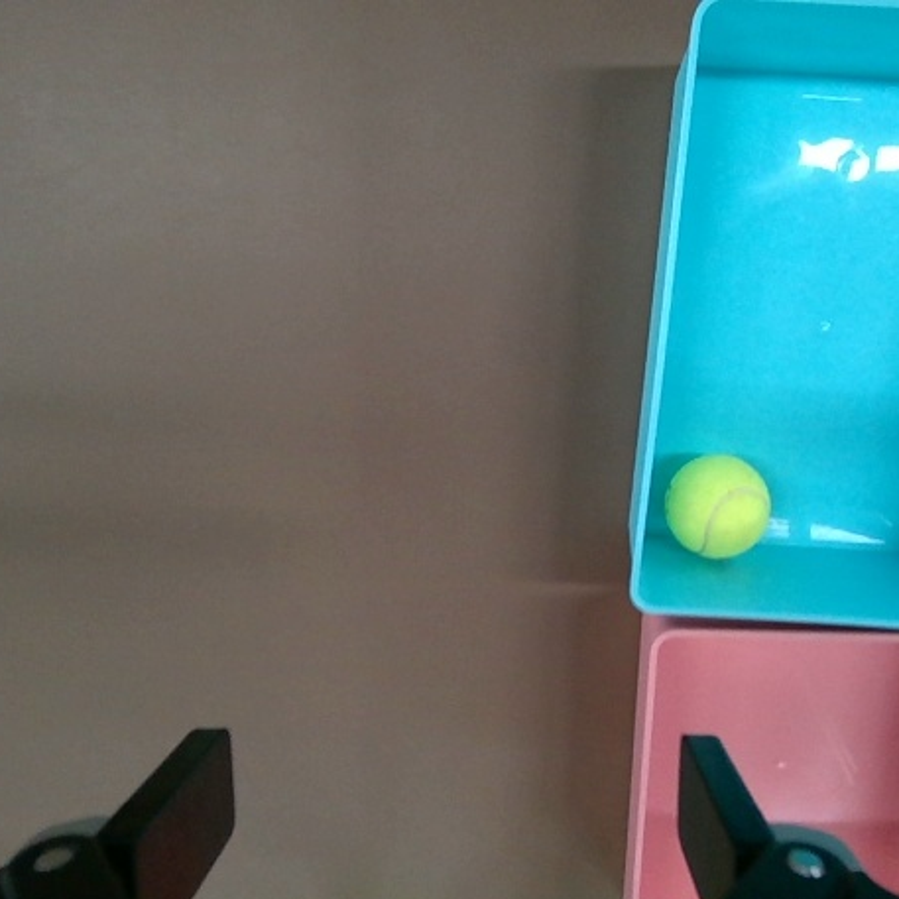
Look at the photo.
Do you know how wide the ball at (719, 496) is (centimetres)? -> approximately 6.3 cm
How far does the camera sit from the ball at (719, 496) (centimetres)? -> approximately 46.1 cm
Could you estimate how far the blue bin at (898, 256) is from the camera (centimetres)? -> approximately 47.5 cm
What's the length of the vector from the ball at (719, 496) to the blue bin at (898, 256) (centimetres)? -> approximately 19.1 cm
